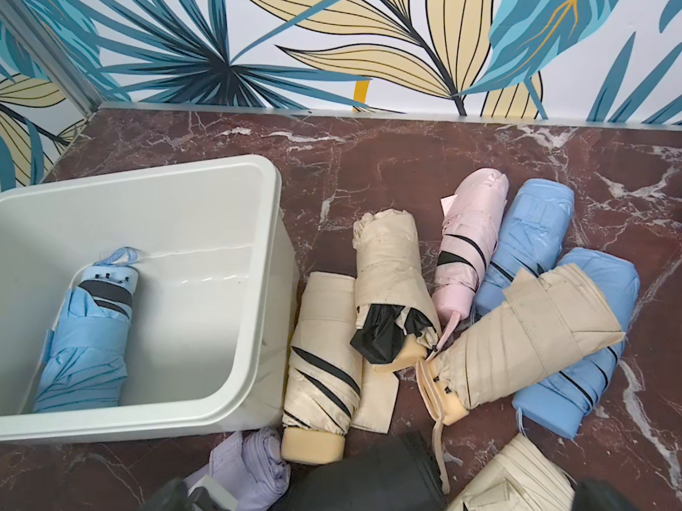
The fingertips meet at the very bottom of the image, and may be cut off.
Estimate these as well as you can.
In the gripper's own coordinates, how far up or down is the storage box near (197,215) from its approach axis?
down by 0.047 m
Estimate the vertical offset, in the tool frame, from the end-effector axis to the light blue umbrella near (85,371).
down by 0.168 m
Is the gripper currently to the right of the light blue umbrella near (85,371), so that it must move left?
yes
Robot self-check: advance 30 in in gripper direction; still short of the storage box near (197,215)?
no
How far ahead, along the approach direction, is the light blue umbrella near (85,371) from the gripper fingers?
approx. 0.240 m
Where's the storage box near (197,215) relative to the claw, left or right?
left
